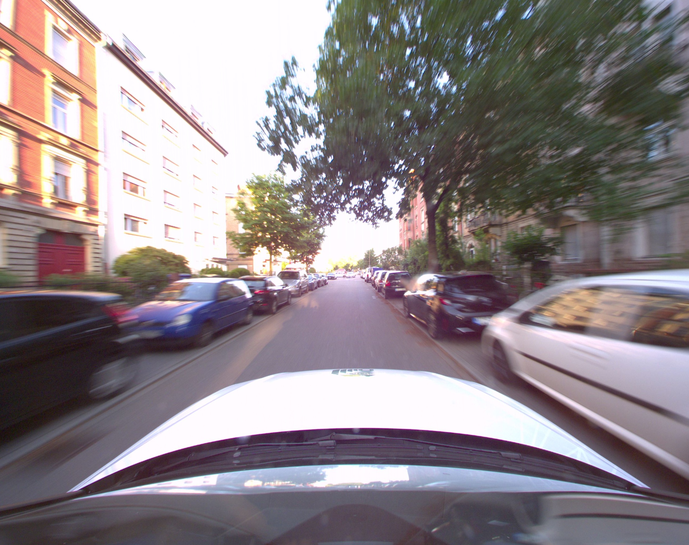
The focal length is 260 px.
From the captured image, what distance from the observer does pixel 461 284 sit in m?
5.37

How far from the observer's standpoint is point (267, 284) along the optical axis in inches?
384

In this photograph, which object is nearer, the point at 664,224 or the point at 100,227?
the point at 664,224

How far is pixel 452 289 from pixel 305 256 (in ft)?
90.9

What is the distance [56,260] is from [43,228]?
171 centimetres

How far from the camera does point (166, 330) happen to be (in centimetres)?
496

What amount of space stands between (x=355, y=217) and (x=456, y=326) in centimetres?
889

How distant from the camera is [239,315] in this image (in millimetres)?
7125

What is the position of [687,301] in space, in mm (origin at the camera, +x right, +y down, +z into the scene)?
(2175, 196, 1658)

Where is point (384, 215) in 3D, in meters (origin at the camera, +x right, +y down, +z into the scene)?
(1.92, -2.97, 14.06)

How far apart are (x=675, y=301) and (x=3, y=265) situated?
20.1 meters

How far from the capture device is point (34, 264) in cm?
1244

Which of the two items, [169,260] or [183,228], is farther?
[183,228]

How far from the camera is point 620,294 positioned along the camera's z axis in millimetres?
2039

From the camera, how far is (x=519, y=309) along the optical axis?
10.3 ft

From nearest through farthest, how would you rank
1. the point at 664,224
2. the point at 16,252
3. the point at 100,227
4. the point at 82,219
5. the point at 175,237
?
the point at 664,224 < the point at 16,252 < the point at 82,219 < the point at 100,227 < the point at 175,237

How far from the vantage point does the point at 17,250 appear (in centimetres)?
1179

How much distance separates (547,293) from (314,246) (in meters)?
27.8

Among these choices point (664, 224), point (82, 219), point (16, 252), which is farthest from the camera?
point (82, 219)

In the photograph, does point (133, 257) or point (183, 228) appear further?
point (183, 228)

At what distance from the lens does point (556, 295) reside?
2686 mm

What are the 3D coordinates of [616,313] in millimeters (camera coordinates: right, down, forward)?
(2073, 322, 2000)

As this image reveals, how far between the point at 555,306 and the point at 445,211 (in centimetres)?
1247
